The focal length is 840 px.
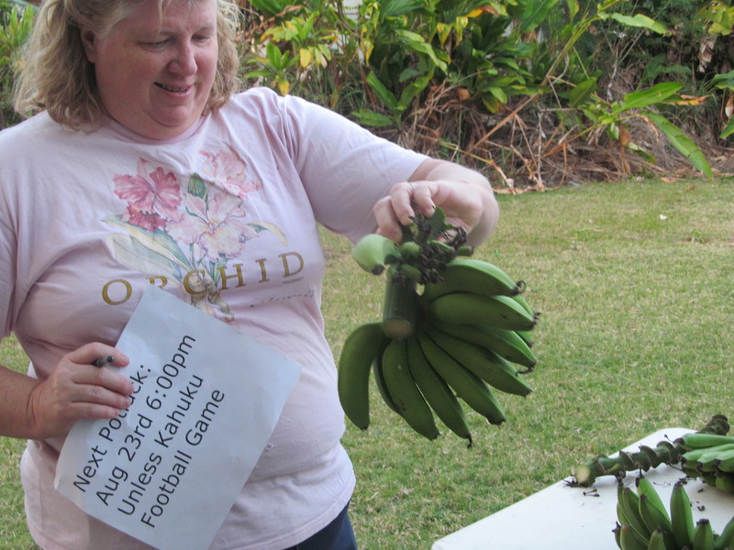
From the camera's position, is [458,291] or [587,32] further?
[587,32]

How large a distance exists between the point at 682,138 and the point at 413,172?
6.74 m

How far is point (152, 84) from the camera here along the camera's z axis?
150 centimetres

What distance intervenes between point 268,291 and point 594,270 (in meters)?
4.61

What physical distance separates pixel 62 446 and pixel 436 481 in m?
2.21

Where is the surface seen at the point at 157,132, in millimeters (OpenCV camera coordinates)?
(-385, -262, 1543)

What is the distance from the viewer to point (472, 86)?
26.9 feet

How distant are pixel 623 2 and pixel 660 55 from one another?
786 millimetres

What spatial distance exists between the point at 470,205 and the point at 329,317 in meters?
3.79

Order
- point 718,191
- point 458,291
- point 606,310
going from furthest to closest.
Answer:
point 718,191 > point 606,310 > point 458,291

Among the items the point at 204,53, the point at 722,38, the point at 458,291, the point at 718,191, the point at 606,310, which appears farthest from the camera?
the point at 722,38

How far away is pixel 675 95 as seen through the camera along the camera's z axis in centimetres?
808

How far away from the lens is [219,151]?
1.59 metres

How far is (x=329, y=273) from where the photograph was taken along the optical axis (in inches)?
237

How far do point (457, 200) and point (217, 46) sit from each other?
0.61 meters

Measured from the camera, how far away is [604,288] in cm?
546

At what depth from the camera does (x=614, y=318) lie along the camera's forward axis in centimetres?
498

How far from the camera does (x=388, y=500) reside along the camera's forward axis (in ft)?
10.9

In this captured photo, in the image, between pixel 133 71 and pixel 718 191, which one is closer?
pixel 133 71

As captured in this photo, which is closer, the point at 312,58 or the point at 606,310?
the point at 606,310

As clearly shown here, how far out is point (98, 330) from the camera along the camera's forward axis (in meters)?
1.46

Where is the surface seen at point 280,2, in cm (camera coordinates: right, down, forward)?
(-82, -258, 796)

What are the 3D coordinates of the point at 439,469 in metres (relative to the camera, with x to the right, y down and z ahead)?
(0.31, 0.82, 3.53)
